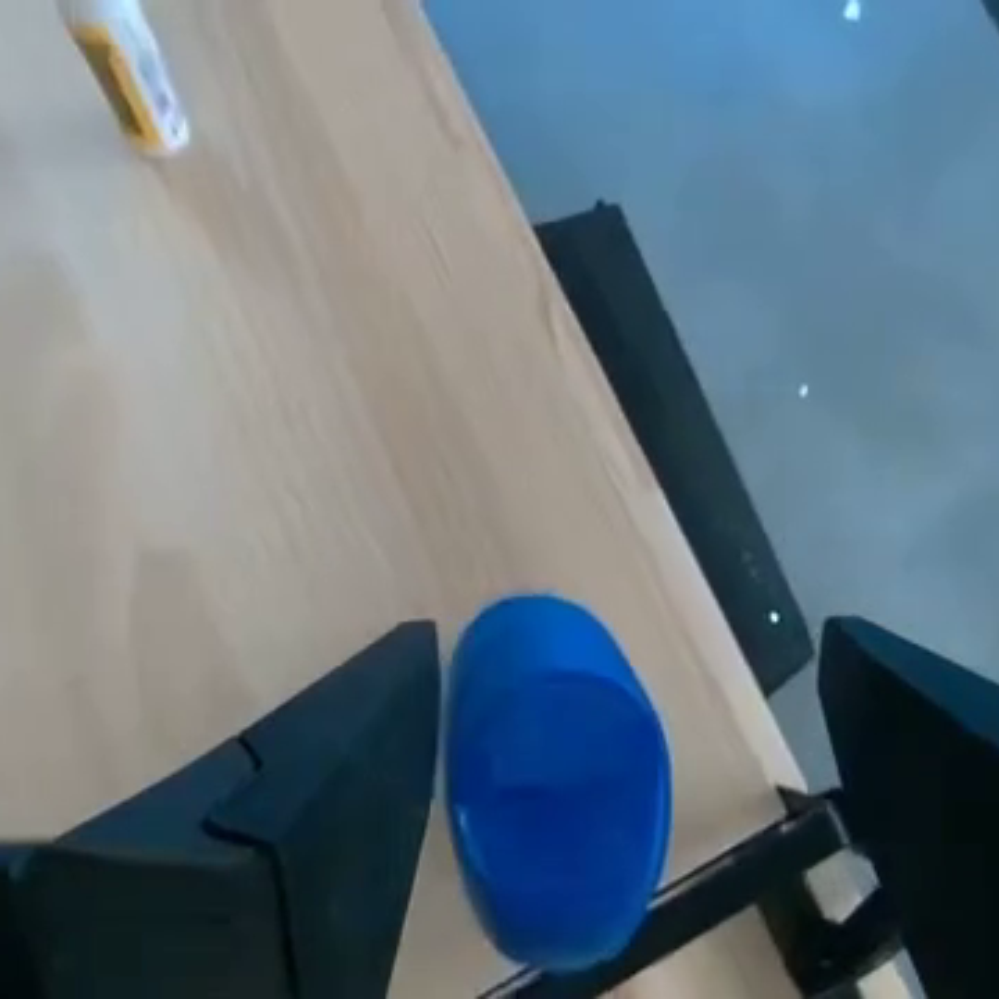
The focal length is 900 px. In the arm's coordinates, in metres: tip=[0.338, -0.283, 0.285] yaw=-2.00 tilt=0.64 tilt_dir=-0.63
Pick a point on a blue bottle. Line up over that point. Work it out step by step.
Blue bottle: pixel (556, 783)
Going straight down, the gripper lands at: (576, 680)
Offset right in the image ≈ -0.003 m
Offset up in the image ≈ -0.017 m
Image right, in the arm's axes = (cos(yaw), sin(yaw)) = (cos(-2.00), sin(-2.00)) = (-0.416, -0.909)
Image up, in the arm's axes = (-sin(yaw), cos(yaw)) = (0.909, -0.416)
Move = offset right · image right + offset up · image up = -0.003 · (-0.416, -0.909) + (-0.017) · (0.909, -0.416) = (-0.014, 0.010) m
Target = tip + move = (0.338, -0.283) + (-0.014, 0.010) = (0.324, -0.273) m
Distance to move = √((-0.014)² + 0.010²) = 0.017 m
Lined up already (within 0.02 m)? 0.017 < 0.02, so yes
